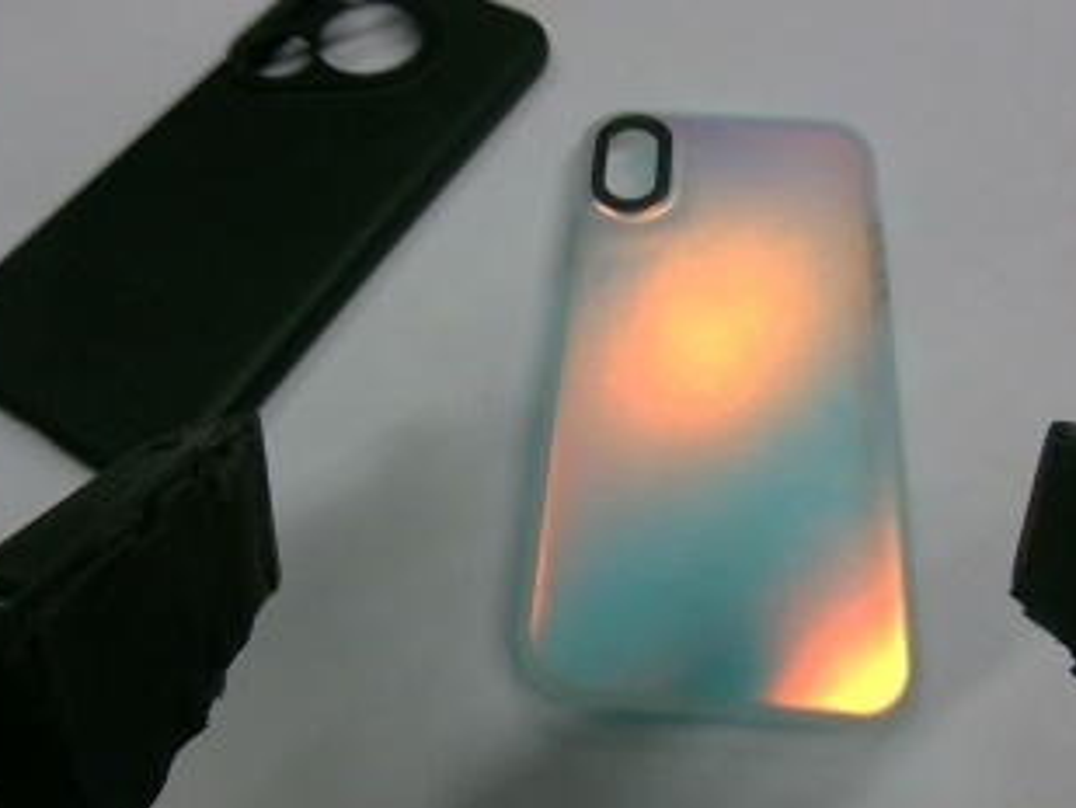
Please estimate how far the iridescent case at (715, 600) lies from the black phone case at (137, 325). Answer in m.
0.142 m.

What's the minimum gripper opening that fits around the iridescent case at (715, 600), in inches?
3.1 in.

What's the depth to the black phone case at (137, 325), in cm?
17.2 cm.

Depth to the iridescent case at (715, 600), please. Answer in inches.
6.0 in.

